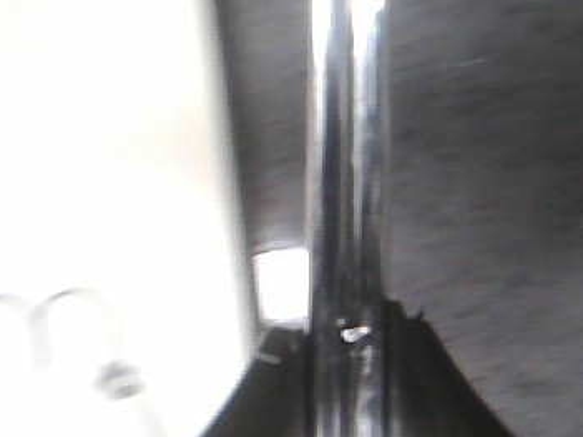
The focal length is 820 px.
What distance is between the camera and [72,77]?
22.6cm

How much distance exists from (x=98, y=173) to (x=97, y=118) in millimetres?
15

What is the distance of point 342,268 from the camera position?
4.51 inches

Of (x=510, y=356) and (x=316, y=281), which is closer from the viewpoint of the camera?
(x=316, y=281)

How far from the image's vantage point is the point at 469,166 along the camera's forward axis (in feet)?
0.72

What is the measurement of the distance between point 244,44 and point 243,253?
0.189 feet

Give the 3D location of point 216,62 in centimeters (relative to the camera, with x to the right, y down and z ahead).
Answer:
(-2.0, -4.2, 22.0)

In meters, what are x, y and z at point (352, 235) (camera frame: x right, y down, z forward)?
(0.009, 0.002, 0.114)

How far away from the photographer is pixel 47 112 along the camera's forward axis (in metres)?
0.23

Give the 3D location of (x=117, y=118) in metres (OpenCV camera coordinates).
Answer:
(-0.048, -0.028, 0.227)

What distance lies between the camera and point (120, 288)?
235mm

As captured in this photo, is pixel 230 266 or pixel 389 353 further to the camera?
pixel 230 266

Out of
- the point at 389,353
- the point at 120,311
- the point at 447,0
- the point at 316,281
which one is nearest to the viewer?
the point at 389,353

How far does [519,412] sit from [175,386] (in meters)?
0.10

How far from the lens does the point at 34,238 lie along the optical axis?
23.6 cm

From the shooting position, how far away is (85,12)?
0.732 ft

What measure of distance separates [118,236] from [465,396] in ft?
0.51

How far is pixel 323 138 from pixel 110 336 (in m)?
0.14

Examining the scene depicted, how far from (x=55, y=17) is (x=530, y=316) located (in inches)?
6.02

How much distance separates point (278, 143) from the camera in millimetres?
224

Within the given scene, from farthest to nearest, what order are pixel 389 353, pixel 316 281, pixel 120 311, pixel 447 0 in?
pixel 120 311, pixel 447 0, pixel 316 281, pixel 389 353

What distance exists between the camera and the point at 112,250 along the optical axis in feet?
0.77

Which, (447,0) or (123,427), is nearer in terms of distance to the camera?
(447,0)
